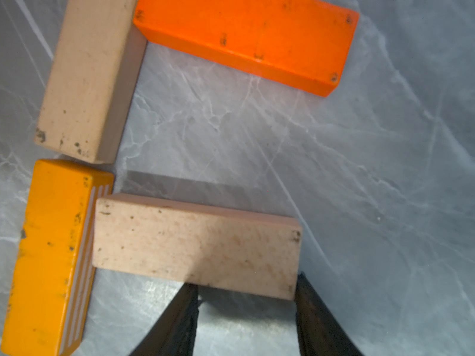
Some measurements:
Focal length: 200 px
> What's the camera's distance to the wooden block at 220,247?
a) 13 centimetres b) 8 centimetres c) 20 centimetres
b
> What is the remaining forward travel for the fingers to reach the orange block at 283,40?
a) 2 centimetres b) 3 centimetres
b
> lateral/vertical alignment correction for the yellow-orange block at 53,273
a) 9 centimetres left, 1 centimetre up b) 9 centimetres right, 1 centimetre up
a
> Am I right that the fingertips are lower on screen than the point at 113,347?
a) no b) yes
a
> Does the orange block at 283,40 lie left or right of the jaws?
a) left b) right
b
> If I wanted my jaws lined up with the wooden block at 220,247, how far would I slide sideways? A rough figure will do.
1 centimetre left
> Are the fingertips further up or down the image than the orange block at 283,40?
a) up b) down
b
